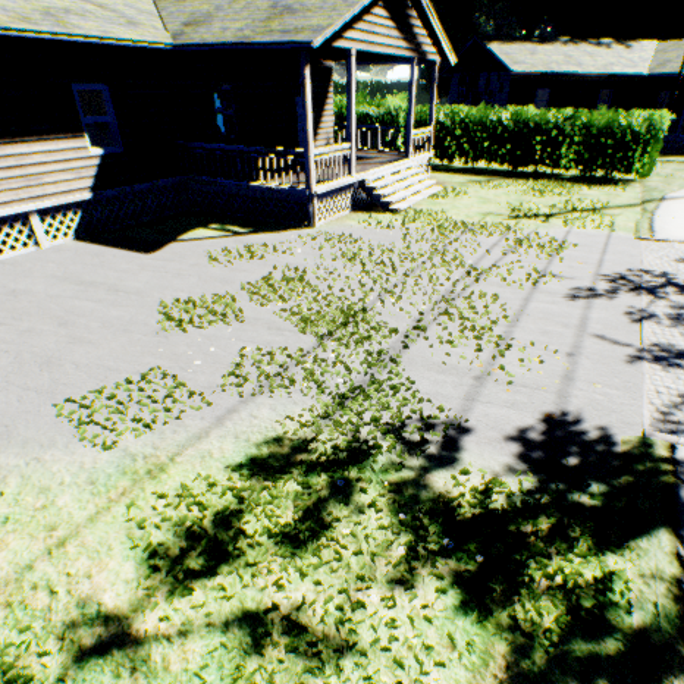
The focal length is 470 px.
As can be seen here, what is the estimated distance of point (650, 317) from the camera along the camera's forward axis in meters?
8.54

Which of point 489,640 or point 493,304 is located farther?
point 493,304

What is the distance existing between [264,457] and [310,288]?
5300 millimetres

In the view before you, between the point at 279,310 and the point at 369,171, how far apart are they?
34.8ft

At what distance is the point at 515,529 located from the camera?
14.1ft

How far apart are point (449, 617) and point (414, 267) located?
8613mm

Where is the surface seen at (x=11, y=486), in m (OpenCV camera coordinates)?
(-3.49, 1.56, 5.10)

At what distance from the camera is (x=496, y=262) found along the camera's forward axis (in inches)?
456

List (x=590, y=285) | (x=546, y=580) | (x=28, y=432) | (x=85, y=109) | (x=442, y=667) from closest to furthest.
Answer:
(x=442, y=667) → (x=546, y=580) → (x=28, y=432) → (x=590, y=285) → (x=85, y=109)

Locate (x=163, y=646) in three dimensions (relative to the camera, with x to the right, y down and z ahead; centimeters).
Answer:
(-136, 234, 347)

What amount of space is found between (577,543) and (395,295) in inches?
251

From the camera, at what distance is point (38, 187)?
12509 mm

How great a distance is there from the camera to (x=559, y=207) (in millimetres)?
16953

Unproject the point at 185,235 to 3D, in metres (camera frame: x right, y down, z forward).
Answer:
(-4.33, -2.91, 13.91)

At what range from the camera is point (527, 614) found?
3544 millimetres

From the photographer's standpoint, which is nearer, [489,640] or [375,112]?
[489,640]

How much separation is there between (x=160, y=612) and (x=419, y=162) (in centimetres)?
2053

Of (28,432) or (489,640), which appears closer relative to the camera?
(489,640)

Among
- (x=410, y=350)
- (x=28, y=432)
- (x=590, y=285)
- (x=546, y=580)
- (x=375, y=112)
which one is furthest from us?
(x=375, y=112)

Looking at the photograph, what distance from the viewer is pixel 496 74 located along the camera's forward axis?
33944 millimetres

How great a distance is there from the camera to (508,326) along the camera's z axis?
8333 mm

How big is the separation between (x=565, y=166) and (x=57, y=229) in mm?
21285

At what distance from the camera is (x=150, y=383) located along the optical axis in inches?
271
